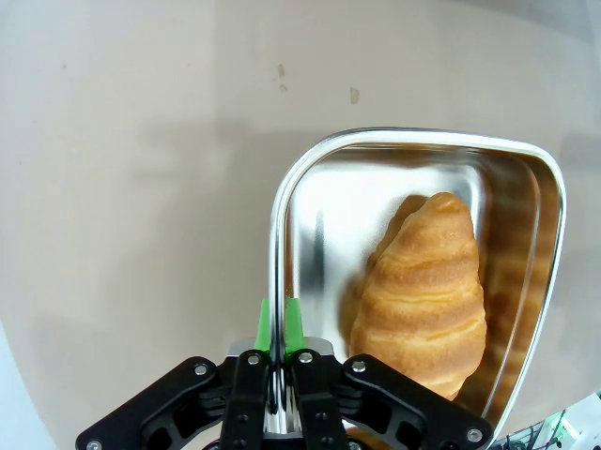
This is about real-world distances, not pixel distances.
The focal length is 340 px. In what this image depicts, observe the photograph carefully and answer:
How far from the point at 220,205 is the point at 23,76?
234 mm

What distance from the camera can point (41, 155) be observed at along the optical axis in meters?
0.233

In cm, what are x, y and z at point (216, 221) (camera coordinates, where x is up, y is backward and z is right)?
(0.6, -25.7, -6.5)

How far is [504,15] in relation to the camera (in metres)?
0.237

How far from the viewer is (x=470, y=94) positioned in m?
0.251

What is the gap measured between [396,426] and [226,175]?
0.209 metres

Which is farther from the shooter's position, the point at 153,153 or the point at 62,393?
the point at 62,393

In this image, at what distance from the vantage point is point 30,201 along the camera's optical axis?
23.9cm

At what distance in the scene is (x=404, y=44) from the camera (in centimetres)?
24.0

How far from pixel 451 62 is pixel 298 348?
25.9 centimetres

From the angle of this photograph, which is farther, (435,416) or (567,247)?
(567,247)

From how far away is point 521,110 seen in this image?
25.6 cm

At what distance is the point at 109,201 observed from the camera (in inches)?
9.71

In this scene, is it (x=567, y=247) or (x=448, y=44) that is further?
(x=567, y=247)

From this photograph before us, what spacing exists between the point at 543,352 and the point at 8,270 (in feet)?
1.943

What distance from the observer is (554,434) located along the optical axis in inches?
20.26

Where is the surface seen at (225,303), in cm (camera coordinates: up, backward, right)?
(-6.0, -27.1, -6.1)

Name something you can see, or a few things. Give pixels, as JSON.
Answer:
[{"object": "roll", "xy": [423, 292]}]
